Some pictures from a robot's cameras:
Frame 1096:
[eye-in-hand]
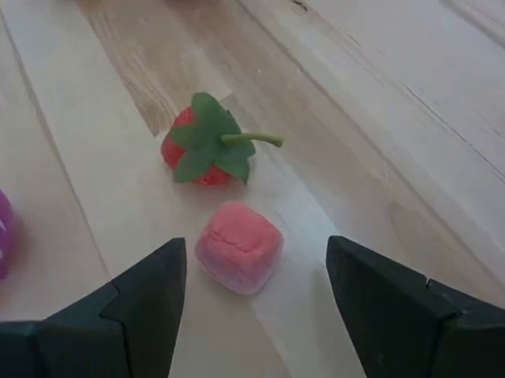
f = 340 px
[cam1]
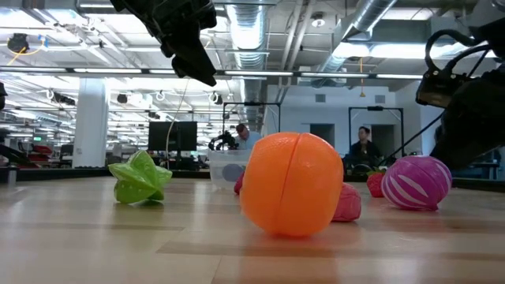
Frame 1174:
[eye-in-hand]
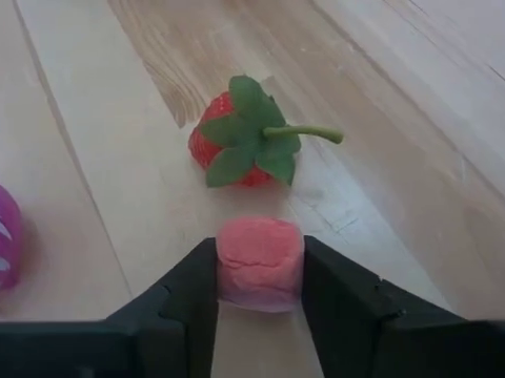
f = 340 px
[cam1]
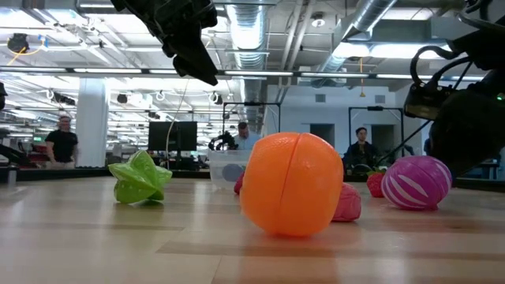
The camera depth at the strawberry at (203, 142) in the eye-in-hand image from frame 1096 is 123 millimetres.
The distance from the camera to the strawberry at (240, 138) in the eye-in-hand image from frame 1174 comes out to 100 millimetres.
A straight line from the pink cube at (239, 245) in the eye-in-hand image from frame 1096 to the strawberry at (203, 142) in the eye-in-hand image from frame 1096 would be 39 millimetres long.
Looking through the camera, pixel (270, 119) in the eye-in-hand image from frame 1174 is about 105 millimetres away.
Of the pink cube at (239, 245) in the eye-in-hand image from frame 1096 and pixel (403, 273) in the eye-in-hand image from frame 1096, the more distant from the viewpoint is the pink cube at (239, 245) in the eye-in-hand image from frame 1096.
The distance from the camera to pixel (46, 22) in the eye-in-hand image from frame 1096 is 196 millimetres.
